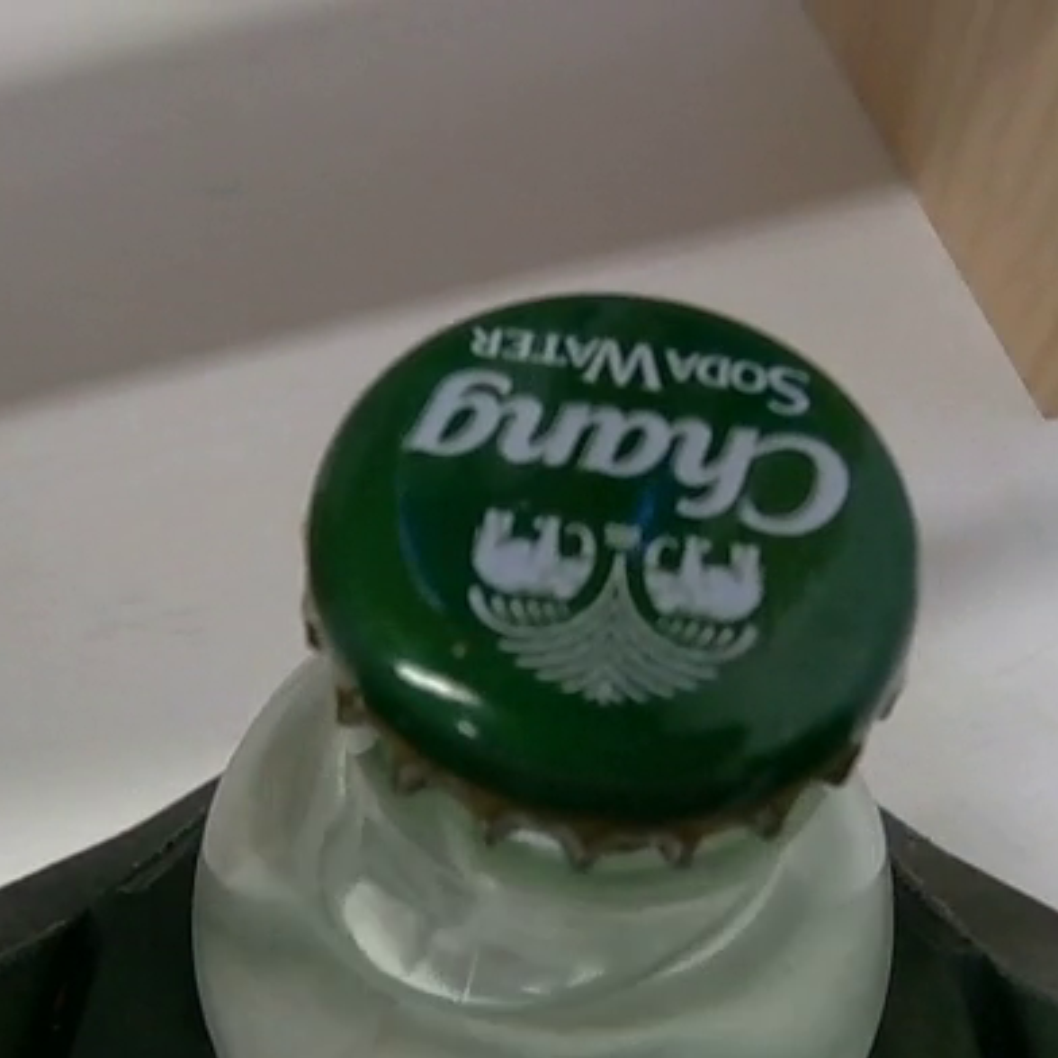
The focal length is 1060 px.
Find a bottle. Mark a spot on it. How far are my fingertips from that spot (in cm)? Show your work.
Where the fingertips would meet: pixel (547, 780), depth ≈ 14.9 cm
Bottle: pixel (543, 919), depth ≈ 7.7 cm
Forward = object depth - fingertip depth = 7.7 - 14.9 = -7.2 cm
Right of the fingertips ≈ 0.3 cm
Down from the fingertips ≈ 0.2 cm
Straight-line distance = √(forward² + right² + down²) = √((-7.2)² + 0.3² + 0.2²) = 7.2 cm
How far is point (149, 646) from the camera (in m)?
0.243
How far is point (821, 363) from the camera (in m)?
0.271
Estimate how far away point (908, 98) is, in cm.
28.1
